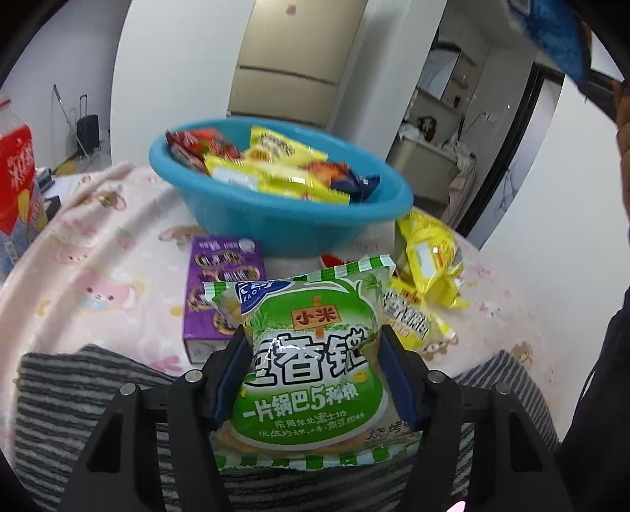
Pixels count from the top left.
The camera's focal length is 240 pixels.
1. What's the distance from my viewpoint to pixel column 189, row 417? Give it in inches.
2.1
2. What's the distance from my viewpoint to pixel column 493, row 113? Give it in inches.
55.0
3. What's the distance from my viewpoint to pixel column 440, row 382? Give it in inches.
2.7
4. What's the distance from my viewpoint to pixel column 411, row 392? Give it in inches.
2.7
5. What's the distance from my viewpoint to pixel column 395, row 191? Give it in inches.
11.8
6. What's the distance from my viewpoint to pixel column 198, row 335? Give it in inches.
5.4
